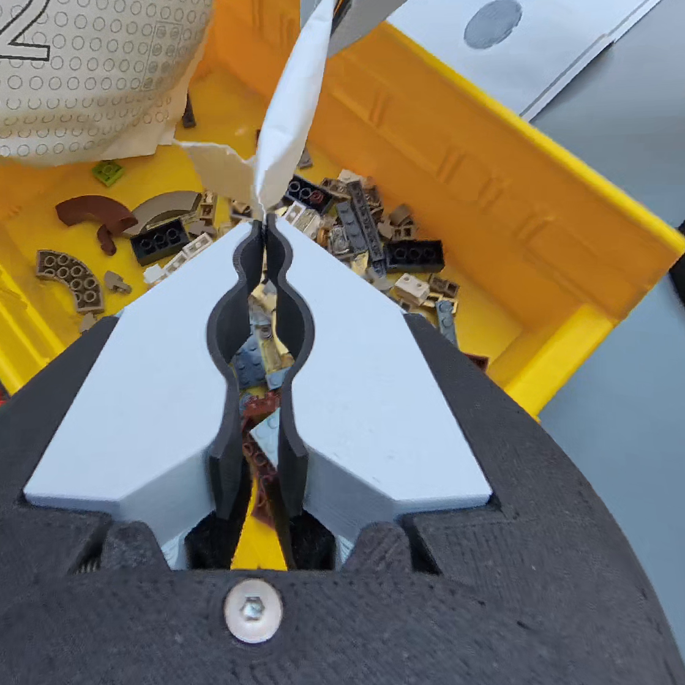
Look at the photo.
Input: Is the point at (587, 232) nearer to the camera than the point at (456, 544), or the other way round? Answer in a sentence.
Output: The point at (456, 544) is closer to the camera.
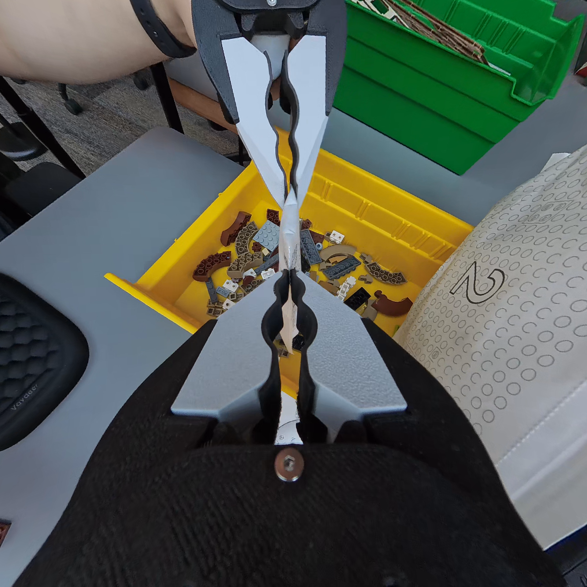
Input: Is the green bin @ (444, 105) nearer to the camera than the point at (14, 115), or the other way round? Answer in a sentence.
Output: The green bin @ (444, 105) is closer to the camera.
